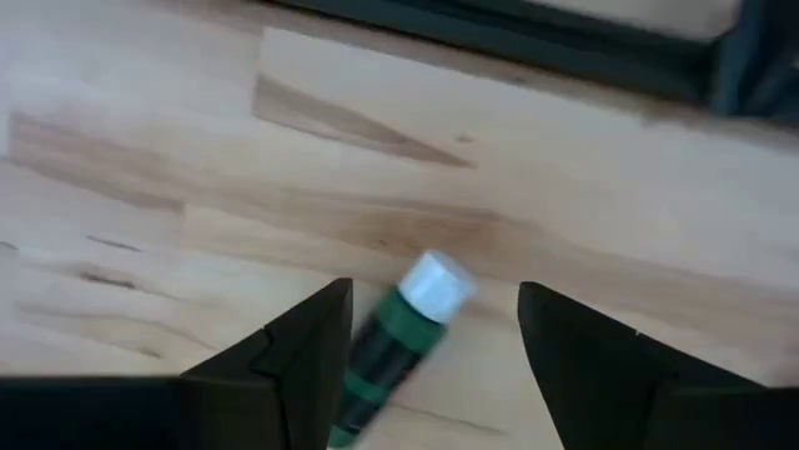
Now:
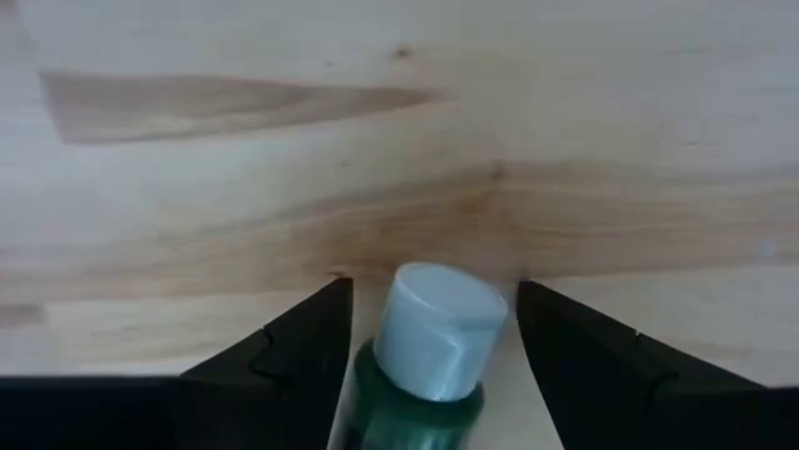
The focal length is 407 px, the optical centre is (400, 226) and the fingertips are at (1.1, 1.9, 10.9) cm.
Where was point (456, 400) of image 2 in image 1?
[440, 322]
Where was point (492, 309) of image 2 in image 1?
[471, 282]
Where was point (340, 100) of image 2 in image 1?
[421, 150]
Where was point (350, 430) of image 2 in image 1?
[373, 322]
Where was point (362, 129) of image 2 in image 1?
[427, 169]
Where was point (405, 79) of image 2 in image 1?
[461, 152]
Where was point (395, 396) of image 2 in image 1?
[410, 312]
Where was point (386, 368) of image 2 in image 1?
[408, 297]
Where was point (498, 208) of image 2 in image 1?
[484, 234]
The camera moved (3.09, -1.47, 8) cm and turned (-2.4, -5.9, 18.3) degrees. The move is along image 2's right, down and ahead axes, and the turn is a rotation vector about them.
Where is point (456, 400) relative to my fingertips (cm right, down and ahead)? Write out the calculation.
Match in image 1: (440, 322)
Lens distortion: small
Corrected for the turn = (440, 322) rotated by (2.4, 5.9, -18.3) degrees = (508, 282)
Parallax in y = 282 - 400 = -118 px
Pixels from centre = 282 - 226 = 56 px
Depth = (focal length × move down - pixels from centre × move ahead) / parallax = (407 × (-1.47) - 56 × 8) / (-118) = (-598.29 - 448) / (-118) = -1046.29 / (-118) = 8.9 cm
Right of the camera = (x - centre x) × depth / focal length = (456 - 400) × 8.9 / 407 = 1.2 cm
Down from the camera = (y - centre y) × depth / focal length = (400 - 226) × 8.9 / 407 = 3.8 cm
Offset = (right, down, depth) - fingertips = (1.2, 3.8, 8.9) - (1.1, 1.9, 10.9) = (0.1, 1.9, -2.0) cm
If I closed now, would that point be between the fingertips? maybe
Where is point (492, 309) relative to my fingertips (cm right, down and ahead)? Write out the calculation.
Match in image 1: (471, 282)
Lens distortion: small
Corrected for the turn = (471, 282) rotated by (2.4, 5.9, -18.3) degrees = (526, 234)
Parallax in y = 234 - 309 = -75 px
Pixels from centre = 234 - 226 = 8 px
Depth = (focal length × move down - pixels from centre × move ahead) / parallax = (407 × (-1.47) - 8 × 8) / (-75) = (-598.29 - 64) / (-75) = -662.29 / (-75) = 8.8 cm
Right of the camera = (x - centre x) × depth / focal length = (492 - 400) × 8.8 / 407 = 2.0 cm
Down from the camera = (y - centre y) × depth / focal length = (309 - 226) × 8.8 / 407 = 1.8 cm
Offset = (right, down, depth) - fingertips = (2.0, 1.8, 8.8) - (1.1, 1.9, 10.9) = (0.9, -0.1, -2.1) cm
If I closed now, would that point be between the fingertips? yes
